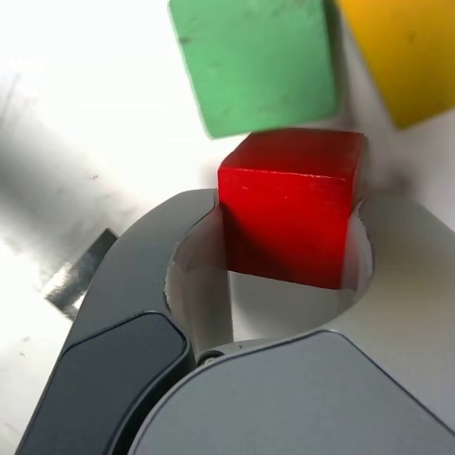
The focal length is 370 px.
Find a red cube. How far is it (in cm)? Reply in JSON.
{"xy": [287, 182], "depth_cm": 10.4}
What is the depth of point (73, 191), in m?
0.207
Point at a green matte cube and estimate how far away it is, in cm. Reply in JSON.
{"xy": [258, 56], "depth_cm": 9.8}
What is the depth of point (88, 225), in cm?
21.6
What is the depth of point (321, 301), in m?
0.187
